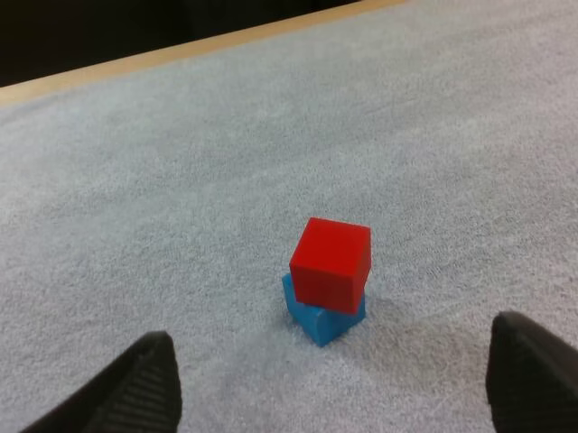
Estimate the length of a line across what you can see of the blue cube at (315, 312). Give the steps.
Actual size ≈ 3.5 cm
Edges: (287, 304), (355, 324)
Size in the image = √((355 − 287)² + (324 − 304)²) = 71 px
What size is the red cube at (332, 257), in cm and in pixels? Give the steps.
Actual size ≈ 3.8 cm
Edges: (320, 306), (341, 222)
Size in the image = √((341 − 320)² + (306 − 222)²) = 87 px
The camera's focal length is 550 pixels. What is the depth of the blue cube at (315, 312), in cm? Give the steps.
Depth = focal length × actual size ÷ size in the image = 550 × 3.5 ÷ 71 = 27.1 cm
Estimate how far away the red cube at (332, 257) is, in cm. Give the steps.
Depth = focal length × actual size ÷ size in the image = 550 × 3.8 ÷ 87 = 24.0 cm
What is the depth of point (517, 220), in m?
0.317
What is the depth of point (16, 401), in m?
0.263
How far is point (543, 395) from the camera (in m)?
0.078
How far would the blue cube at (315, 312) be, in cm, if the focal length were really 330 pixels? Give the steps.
Depth = focal length × actual size ÷ size in the image = 330 × 3.5 ÷ 71 = 16.3 cm
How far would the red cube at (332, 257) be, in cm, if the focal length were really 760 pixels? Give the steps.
Depth = focal length × actual size ÷ size in the image = 760 × 3.8 ÷ 87 = 33.2 cm
